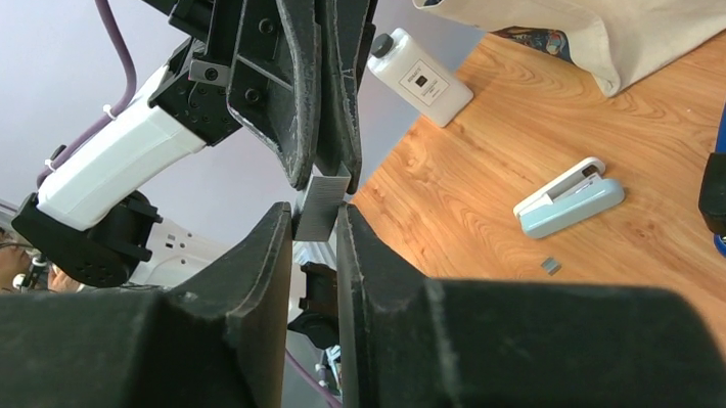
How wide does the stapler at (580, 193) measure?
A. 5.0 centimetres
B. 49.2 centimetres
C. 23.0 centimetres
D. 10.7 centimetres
A
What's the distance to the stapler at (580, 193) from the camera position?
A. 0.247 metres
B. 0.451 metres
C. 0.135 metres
B
